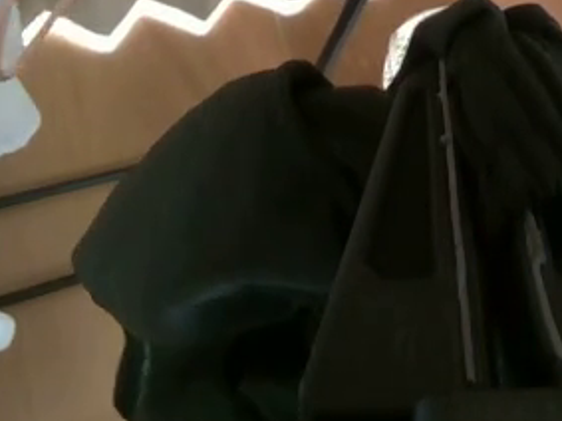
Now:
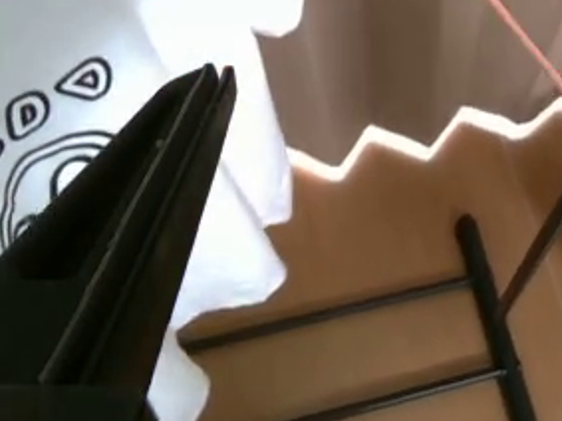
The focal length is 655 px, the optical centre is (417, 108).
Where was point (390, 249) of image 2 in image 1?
[163, 119]
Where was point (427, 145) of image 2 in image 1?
[202, 20]
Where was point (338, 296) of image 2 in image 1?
[109, 164]
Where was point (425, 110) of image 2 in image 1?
out of view
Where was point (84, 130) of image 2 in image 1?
out of view
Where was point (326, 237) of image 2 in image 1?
[96, 107]
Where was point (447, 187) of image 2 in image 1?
[222, 61]
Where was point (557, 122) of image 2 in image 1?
out of view
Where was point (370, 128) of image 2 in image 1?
out of view
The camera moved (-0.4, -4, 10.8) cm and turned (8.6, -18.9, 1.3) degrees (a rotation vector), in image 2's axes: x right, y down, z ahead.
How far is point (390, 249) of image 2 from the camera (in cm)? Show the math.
Same point in image 1: (163, 119)
Lens distortion: small
Corrected for the turn = (163, 119) rotated by (-8.6, 18.9, -1.3) degrees = (391, 218)
Disparity in y = 218 - 249 = -31 px
Pixels from centre = 218 - 108 = 110 px
Depth = (focal length × move down - pixels from centre × move ahead) / disparity = (655 × (-4) - 110 × 10.8) / (-31) = (-2620 - 1188) / (-31) = -3808 / (-31) = 122.8 cm
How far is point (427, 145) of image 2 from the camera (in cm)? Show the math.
Same point in image 1: (202, 20)
Lens distortion: small
Corrected for the turn = (202, 20) rotated by (-8.6, 18.9, -1.3) degrees = (426, 124)
Disparity in y = 124 - 145 = -21 px
Pixels from centre = 124 - 108 = 16 px
Depth = (focal length × move down - pixels from centre × move ahead) / disparity = (655 × (-4) - 16 × 10.8) / (-21) = (-2620 - 172.8) / (-21) = -2792.8 / (-21) = 133.0 cm
